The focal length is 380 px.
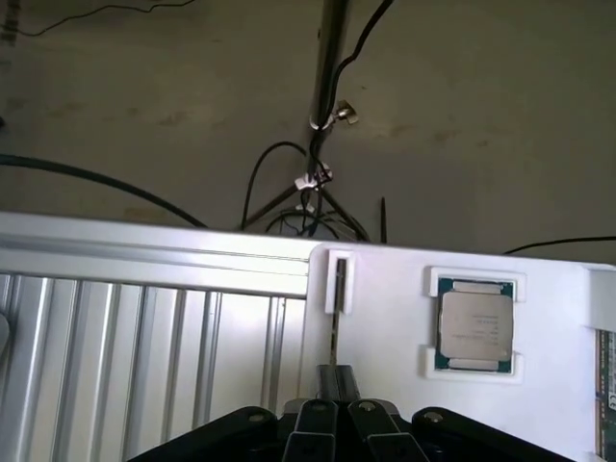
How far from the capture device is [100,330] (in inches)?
9.01

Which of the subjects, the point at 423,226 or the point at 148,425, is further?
the point at 423,226

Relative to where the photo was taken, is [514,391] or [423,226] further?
[423,226]

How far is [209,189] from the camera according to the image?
110.8 cm

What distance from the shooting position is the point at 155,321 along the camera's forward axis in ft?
0.758

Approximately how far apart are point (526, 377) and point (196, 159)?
3.448 feet

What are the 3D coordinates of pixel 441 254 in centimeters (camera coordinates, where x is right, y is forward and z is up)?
(8.3, 23.5, -1.2)

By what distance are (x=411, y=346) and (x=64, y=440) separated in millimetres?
212

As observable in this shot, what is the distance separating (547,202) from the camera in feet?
3.761

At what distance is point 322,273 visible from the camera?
0.232 metres

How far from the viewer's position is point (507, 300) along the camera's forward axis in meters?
0.219

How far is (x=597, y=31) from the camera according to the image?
1.247 meters

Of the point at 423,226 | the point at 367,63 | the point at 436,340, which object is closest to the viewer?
the point at 436,340

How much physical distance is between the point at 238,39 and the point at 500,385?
4.033 feet

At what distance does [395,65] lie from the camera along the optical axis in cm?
119.0

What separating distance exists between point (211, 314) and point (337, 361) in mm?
82

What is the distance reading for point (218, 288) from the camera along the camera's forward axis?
0.234 m

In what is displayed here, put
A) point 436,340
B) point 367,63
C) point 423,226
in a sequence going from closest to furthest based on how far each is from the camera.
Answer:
point 436,340 < point 423,226 < point 367,63

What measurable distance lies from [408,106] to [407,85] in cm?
7.1

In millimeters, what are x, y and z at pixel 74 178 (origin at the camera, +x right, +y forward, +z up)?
(-679, 1095, 166)

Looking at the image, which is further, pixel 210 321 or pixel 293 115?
pixel 293 115

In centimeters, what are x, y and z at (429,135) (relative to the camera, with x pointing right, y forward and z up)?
(37.6, 116.0, 30.8)

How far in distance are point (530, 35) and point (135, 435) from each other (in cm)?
152.2
